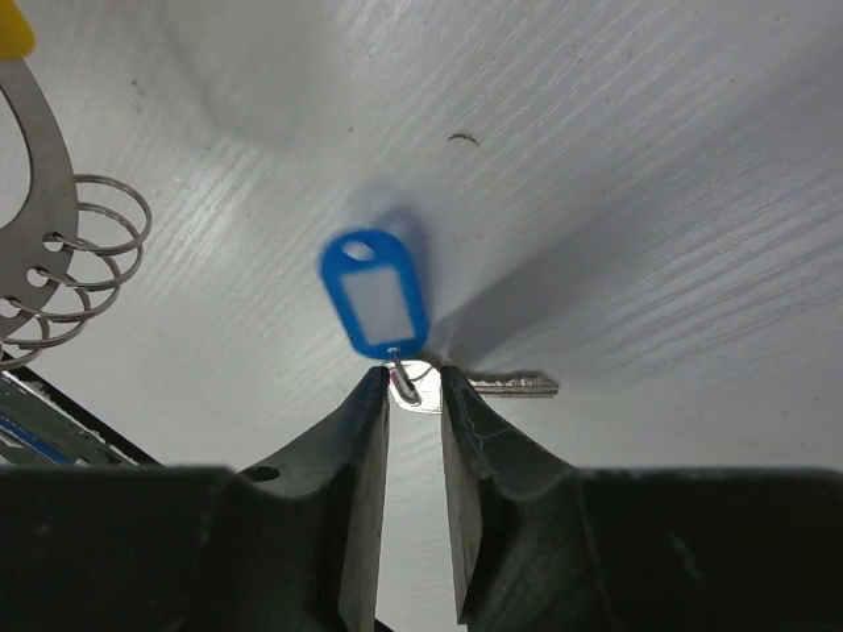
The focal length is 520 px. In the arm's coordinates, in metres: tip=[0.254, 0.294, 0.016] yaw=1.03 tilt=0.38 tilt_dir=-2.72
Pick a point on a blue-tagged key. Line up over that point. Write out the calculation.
Blue-tagged key: pixel (370, 279)
Spot straight below the gripper: (421, 363)
Offset right in the image ~ -0.013 m
Offset up in the image ~ 0.029 m
Image right, in the arm's axes = (cos(yaw), sin(yaw)) = (cos(1.03), sin(1.03)) = (0.515, 0.857)
Image up, in the arm's axes = (-sin(yaw), cos(yaw)) = (-0.857, 0.515)
Move = offset right * image right + offset up * image up = -0.013 * (0.515, 0.857) + 0.029 * (-0.857, 0.515) = (-0.032, 0.004) m
Goal = tip + move = (0.254, 0.294) + (-0.032, 0.004) = (0.222, 0.298) m
Distance to move = sqrt((-0.032)**2 + 0.004**2) = 0.032 m
Lined up to begin with (within 0.02 m)? 0.032 >= 0.02, so no
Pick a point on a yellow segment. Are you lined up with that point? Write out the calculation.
Yellow segment: pixel (24, 38)
Spot straight below the gripper: (421, 363)
Offset right in the image ~ -0.072 m
Offset up in the image ~ 0.086 m
Image right, in the arm's axes = (cos(yaw), sin(yaw)) = (cos(1.03), sin(1.03)) = (0.515, 0.857)
Image up, in the arm's axes = (-sin(yaw), cos(yaw)) = (-0.857, 0.515)
Move = offset right * image right + offset up * image up = -0.072 * (0.515, 0.857) + 0.086 * (-0.857, 0.515) = (-0.111, -0.017) m
Goal = tip + move = (0.254, 0.294) + (-0.111, -0.017) = (0.143, 0.277) m
Distance to move = sqrt((-0.111)**2 + (-0.017)**2) = 0.112 m
Lined up (within 0.02 m)? 0.112 >= 0.02, so no
